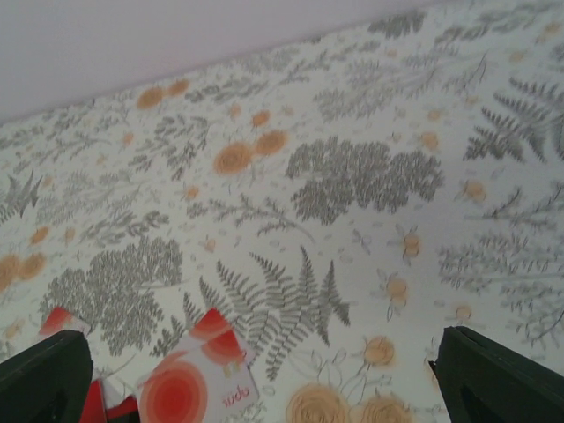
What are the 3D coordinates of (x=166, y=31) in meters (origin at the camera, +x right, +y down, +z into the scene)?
(-0.135, -0.211, 0.435)

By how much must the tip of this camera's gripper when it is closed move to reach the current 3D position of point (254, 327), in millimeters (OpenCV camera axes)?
(-17, 50, 181)

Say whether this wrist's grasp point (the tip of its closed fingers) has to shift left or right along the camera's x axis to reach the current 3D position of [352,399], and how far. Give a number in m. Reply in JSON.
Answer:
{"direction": "right", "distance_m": 0.047}

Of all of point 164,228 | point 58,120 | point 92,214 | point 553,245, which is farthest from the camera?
point 58,120

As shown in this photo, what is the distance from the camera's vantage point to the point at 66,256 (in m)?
0.371

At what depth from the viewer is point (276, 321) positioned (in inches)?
10.79

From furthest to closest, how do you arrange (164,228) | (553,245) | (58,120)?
1. (58,120)
2. (164,228)
3. (553,245)

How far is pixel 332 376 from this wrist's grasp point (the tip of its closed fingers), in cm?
16.9

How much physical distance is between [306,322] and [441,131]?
0.190 m

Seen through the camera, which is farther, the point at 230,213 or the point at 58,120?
the point at 58,120

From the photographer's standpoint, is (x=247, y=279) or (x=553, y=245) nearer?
(x=553, y=245)

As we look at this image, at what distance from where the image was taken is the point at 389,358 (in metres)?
0.240

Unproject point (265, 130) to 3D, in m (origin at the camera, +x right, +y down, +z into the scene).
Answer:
(-0.017, -0.081, 0.380)

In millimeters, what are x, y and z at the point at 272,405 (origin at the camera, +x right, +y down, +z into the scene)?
(-6, 127, 245)

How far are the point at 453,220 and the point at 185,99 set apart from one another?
1.070ft

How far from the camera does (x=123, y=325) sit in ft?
1.014

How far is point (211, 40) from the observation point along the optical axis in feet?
1.462

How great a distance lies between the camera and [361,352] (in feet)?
0.809

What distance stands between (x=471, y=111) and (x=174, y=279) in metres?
0.285

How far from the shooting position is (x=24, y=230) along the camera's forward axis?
1.354 feet

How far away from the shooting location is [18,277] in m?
0.376

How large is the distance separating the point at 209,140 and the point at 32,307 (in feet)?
0.787

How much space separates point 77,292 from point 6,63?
0.346m

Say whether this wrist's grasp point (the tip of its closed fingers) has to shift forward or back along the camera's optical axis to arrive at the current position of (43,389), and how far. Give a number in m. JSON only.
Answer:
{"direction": "back", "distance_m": 0.020}

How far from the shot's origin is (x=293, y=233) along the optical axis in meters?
0.307

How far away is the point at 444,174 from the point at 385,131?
6.6cm
